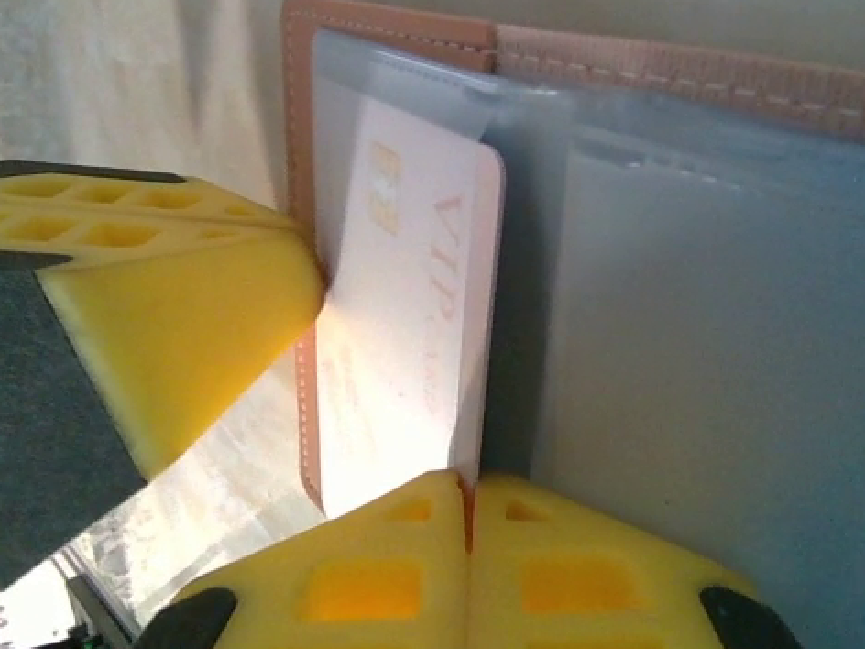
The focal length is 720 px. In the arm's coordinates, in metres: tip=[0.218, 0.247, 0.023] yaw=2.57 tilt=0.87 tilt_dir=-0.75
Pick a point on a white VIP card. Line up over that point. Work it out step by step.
White VIP card: at (409, 325)
Going straight down, the gripper lands at: (544, 469)
Gap right in the picture ~ -0.016 m
Gap up in the picture ~ 0.019 m
Picture right, in the arm's axes = (cos(yaw), sin(yaw)) = (cos(2.57), sin(2.57)) = (-0.841, 0.541)
Picture up, in the arm's axes = (-sin(yaw), cos(yaw)) = (-0.541, -0.841)
Move = gap right * picture right + gap up * picture up = -0.016 * (-0.841, 0.541) + 0.019 * (-0.541, -0.841) = (0.003, -0.025) m
New position = tip + move = (0.218, 0.247) + (0.003, -0.025) = (0.221, 0.222) m
Distance to move = sqrt(0.003**2 + (-0.025)**2) = 0.025 m
Already lined up (within 0.02 m)? 0.025 >= 0.02, so no
